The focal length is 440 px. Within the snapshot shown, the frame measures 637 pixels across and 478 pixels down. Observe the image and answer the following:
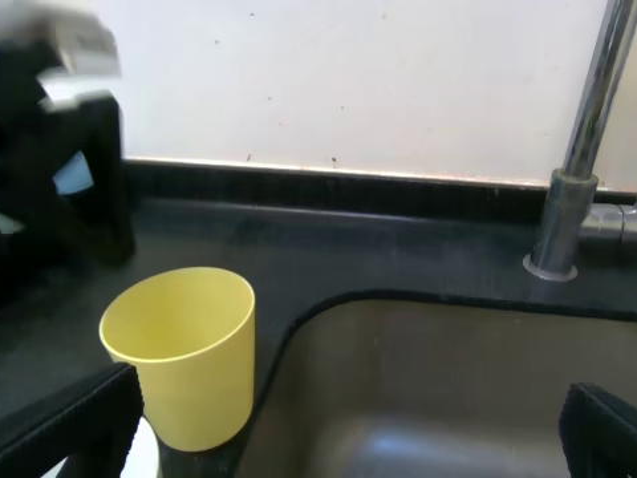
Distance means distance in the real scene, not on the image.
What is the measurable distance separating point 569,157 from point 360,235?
21.3cm

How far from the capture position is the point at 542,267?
0.387 meters

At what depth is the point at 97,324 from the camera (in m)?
0.357

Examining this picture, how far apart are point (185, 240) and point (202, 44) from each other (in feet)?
0.680

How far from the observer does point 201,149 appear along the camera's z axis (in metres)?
0.525

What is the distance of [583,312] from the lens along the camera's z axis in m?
0.348

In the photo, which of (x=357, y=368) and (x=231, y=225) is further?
(x=231, y=225)

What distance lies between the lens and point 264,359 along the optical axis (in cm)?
31.2

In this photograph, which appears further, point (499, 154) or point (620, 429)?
point (499, 154)

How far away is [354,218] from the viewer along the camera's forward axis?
50.3cm

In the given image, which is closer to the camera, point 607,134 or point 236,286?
point 236,286

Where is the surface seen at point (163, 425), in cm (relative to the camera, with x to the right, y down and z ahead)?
(-8.1, 9.9, 23.5)

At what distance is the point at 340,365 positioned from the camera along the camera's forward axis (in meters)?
0.335

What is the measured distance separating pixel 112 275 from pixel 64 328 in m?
0.074

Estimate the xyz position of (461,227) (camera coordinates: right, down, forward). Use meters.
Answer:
(0.160, -0.013, 0.475)

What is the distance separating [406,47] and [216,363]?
13.95 inches

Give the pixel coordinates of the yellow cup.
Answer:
[187,351]

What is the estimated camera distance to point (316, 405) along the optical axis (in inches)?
11.99

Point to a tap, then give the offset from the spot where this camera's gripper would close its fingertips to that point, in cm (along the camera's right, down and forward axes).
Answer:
[585, 148], offset (20.9, -10.9, 23.9)
